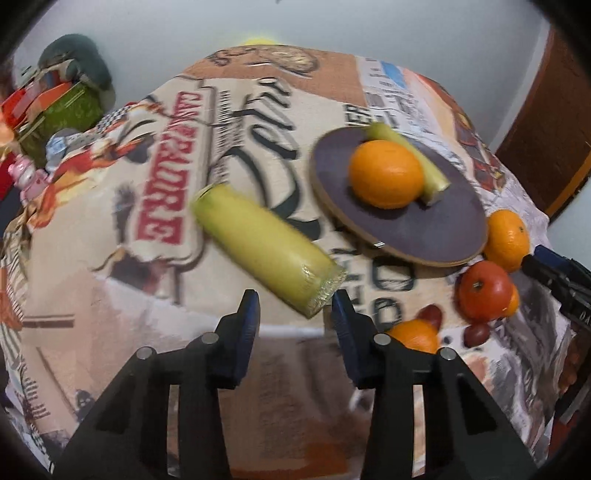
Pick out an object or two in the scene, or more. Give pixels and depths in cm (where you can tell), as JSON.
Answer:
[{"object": "tomato", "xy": [484, 291], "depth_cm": 11.9}, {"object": "dark purple plate", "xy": [454, 229], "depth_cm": 17.9}, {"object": "wooden door", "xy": [546, 122]}, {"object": "large orange", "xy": [506, 240]}, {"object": "longer yellow-green stalk", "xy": [266, 247], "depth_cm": 13.3}]

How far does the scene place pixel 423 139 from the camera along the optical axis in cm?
27.5

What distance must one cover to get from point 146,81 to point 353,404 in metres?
1.491

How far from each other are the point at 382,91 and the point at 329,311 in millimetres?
421

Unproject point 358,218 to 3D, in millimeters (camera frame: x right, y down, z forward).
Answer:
(46, -15, 162)

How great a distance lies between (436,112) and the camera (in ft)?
1.070

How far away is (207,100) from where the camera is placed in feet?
0.849

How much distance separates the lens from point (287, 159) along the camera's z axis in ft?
0.672

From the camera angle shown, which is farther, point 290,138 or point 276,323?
point 290,138

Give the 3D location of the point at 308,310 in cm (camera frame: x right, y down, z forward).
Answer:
(0.7, 4.3, 13.0)

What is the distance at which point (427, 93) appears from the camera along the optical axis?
35.2 centimetres

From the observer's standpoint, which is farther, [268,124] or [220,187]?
[268,124]

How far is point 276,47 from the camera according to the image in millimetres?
363

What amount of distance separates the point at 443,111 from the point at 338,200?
0.382 metres

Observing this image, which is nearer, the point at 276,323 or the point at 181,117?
the point at 276,323

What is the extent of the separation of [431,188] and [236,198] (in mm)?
163

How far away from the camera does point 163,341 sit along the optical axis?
0.107 meters

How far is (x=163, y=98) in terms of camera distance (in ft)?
0.737
